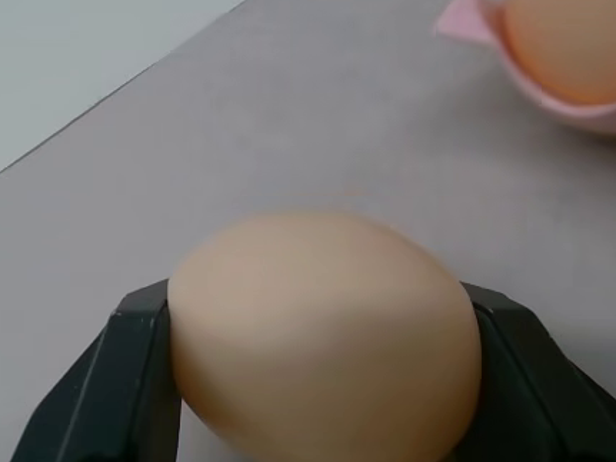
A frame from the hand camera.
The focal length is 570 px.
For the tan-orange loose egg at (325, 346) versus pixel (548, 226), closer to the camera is the tan-orange loose egg at (325, 346).
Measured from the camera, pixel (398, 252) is 81 millimetres away.
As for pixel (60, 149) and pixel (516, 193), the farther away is pixel (60, 149).
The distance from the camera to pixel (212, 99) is 146 millimetres.
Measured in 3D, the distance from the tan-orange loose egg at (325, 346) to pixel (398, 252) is 19 millimetres.
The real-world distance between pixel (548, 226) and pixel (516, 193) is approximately 10 millimetres.
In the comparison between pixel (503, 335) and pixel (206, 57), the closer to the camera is pixel (503, 335).
